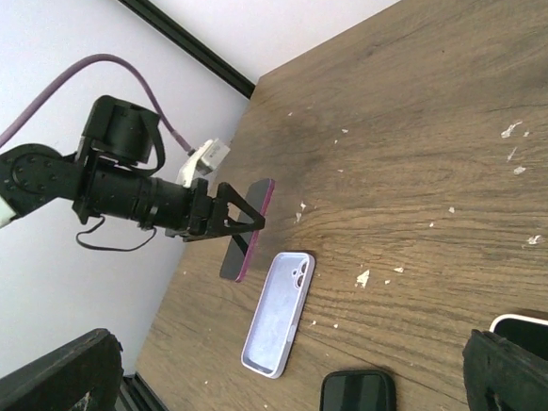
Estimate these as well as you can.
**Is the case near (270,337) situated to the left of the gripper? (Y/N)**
Y

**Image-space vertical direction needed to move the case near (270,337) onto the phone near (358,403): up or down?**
down

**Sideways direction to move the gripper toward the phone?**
right

